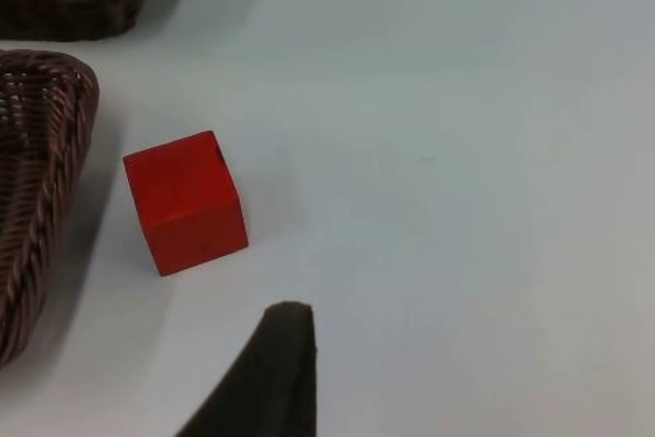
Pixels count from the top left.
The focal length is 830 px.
The red cube is roughly 5 cm across.
Checking the red cube against the bare white tabletop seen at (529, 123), the one with less depth is the red cube.
